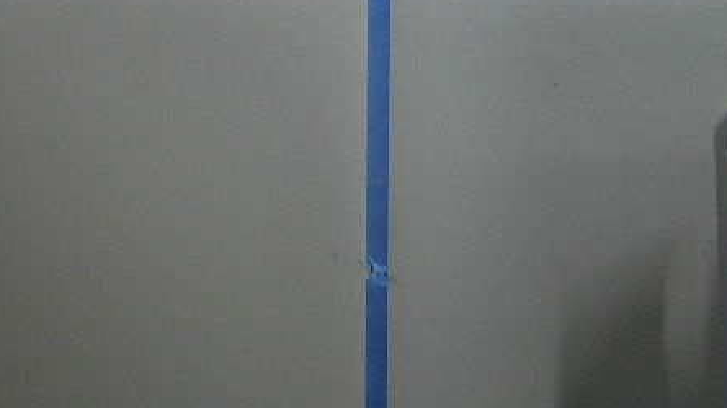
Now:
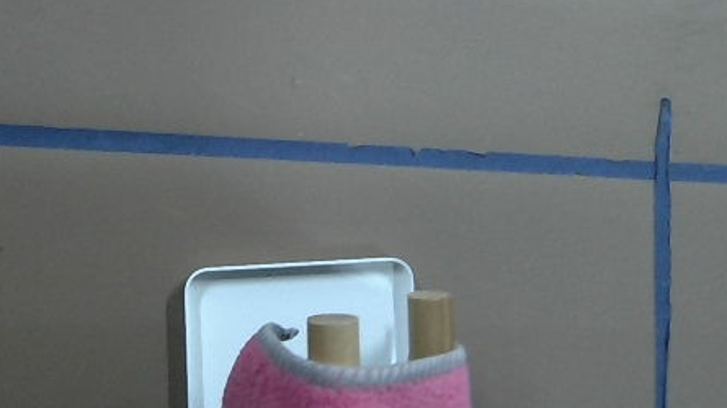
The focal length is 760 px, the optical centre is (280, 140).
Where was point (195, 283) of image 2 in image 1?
out of view
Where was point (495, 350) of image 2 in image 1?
out of view
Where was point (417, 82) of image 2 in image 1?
out of view
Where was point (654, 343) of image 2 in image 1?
out of view
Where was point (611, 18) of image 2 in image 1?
out of view
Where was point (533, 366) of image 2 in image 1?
out of view
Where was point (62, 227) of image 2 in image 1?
[613, 61]
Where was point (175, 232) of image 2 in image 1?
[723, 62]
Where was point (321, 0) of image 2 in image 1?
out of view
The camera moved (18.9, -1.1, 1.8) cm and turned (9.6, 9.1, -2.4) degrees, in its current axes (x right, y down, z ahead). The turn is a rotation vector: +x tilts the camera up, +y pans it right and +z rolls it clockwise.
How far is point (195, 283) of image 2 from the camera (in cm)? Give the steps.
Same point in image 1: out of view, so can't triangulate
Depth ≈ 34.6 cm
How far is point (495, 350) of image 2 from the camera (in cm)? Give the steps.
Same point in image 1: out of view, so can't triangulate
Depth ≈ 37.0 cm
